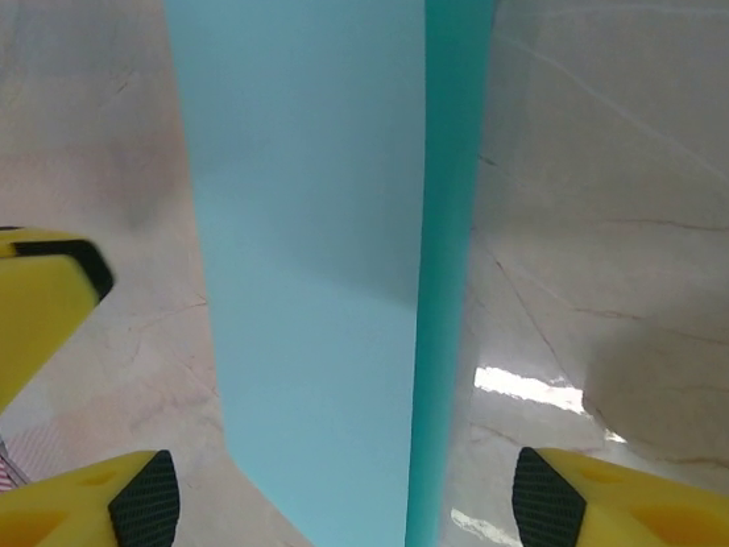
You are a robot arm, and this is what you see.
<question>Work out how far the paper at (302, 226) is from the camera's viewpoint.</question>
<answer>13.6 cm, roughly.</answer>
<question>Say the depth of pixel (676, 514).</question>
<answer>Close to 7.0 cm.</answer>
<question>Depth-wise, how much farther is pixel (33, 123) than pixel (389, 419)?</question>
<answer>Just about 9.9 cm.</answer>
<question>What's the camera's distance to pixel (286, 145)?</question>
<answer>Depth: 13.1 cm.</answer>
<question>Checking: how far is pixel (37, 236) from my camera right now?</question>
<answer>14.0 cm from the camera.</answer>
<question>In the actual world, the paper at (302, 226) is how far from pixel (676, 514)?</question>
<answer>About 9.9 cm apart.</answer>
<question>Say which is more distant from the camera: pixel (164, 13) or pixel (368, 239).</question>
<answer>Pixel (164, 13) is further.</answer>
